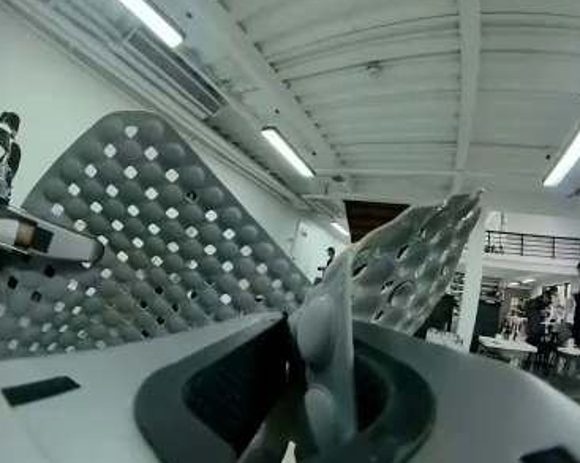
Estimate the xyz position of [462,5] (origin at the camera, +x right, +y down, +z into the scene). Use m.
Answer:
(0.999, -1.246, 0.798)

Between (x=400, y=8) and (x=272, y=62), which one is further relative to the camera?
(x=272, y=62)

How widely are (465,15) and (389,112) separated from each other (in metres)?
1.212

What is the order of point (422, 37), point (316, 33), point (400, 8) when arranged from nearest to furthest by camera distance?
point (400, 8) → point (422, 37) → point (316, 33)

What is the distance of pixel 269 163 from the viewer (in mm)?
3958

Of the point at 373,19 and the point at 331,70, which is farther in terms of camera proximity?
the point at 331,70

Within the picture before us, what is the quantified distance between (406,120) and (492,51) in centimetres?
107.2

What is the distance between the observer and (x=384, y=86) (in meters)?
1.724

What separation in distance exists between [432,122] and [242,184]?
2.991 metres

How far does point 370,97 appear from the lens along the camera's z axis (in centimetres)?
191.0

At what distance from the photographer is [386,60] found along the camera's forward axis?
1.457 m

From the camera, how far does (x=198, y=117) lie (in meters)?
2.542

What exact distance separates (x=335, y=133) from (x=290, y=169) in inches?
57.04

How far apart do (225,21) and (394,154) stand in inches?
94.04

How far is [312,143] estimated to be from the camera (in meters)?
2.735

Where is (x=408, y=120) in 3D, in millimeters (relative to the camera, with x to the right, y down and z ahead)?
(1203, -1086, 2074)

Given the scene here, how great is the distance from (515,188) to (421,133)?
188.6cm

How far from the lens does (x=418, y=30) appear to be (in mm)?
1123

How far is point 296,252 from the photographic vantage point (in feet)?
17.233

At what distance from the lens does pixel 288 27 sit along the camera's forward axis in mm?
1377

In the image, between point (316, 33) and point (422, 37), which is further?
point (316, 33)

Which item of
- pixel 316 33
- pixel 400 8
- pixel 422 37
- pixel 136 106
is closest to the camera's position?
pixel 400 8

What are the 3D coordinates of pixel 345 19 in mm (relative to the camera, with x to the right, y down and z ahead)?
(377, -1419, 1207)
